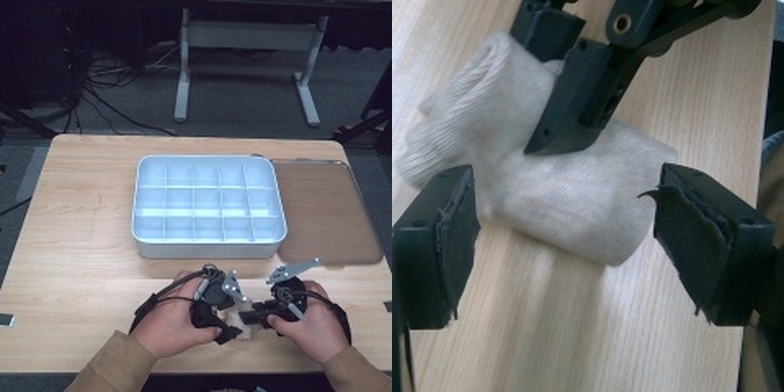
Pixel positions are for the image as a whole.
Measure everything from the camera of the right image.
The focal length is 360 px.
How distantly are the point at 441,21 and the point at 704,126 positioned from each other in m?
0.12

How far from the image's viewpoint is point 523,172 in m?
0.12

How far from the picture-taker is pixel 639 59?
101mm

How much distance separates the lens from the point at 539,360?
0.12 m

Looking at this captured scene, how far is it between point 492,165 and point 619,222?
4.7 centimetres

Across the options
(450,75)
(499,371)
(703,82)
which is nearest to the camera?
(499,371)

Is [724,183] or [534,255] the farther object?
[724,183]

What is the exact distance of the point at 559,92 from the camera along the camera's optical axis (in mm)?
105

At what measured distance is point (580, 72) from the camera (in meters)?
0.10

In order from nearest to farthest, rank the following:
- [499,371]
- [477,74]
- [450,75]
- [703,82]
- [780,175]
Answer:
[477,74], [499,371], [450,75], [703,82], [780,175]

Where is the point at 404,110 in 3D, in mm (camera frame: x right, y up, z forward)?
(-73, 34, 132)

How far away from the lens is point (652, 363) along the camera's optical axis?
0.434 ft

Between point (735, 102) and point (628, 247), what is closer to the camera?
point (628, 247)

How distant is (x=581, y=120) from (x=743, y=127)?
0.09 meters

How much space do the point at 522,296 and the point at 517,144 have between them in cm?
5.5

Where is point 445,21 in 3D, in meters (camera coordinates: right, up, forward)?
(-0.061, 0.075, 0.145)

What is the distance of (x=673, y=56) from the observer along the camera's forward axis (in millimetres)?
166

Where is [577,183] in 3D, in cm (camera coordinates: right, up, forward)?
(-0.4, 0.4, 11.8)

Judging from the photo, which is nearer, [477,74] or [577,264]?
[477,74]

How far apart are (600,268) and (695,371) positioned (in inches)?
1.99

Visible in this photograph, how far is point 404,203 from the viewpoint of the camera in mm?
124

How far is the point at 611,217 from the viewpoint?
0.398 feet

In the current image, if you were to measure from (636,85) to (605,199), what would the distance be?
0.06 m
